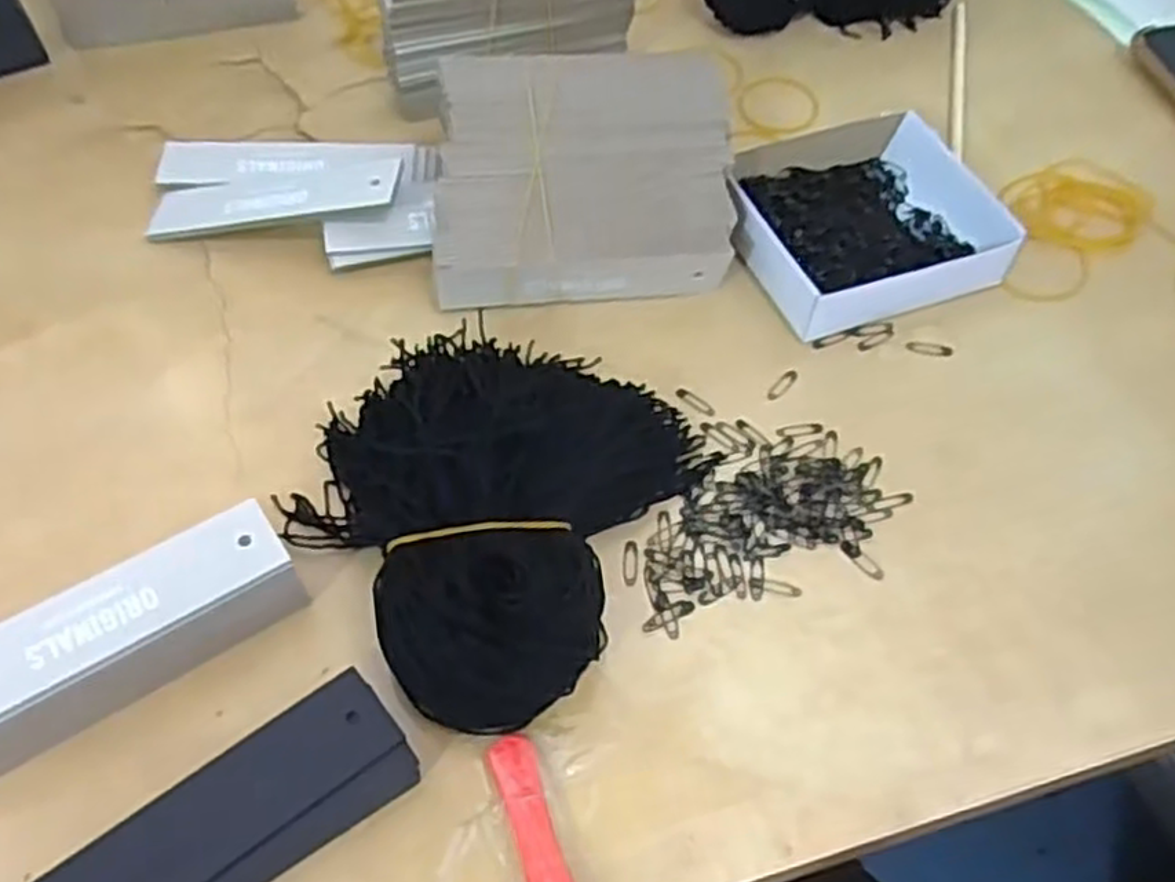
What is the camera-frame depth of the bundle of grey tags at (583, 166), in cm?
42.1
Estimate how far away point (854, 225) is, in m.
0.420
